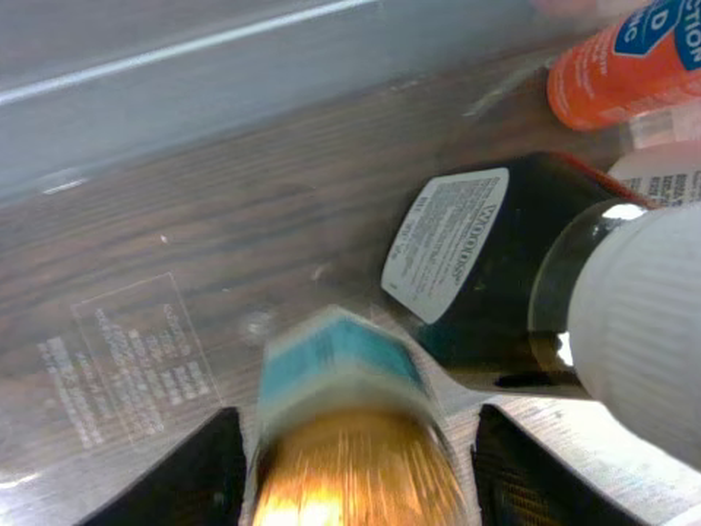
From where the picture was taken, pixel column 3, row 193 is about 136 mm away.
From the camera's viewpoint, the closer of pixel column 38, row 140 and pixel column 529, row 183 is pixel column 529, row 183.
Pixel column 327, row 418 lies at a distance from pixel column 533, row 449 of about 33 mm.
Pixel column 327, row 418 is at a depth of 74 mm.
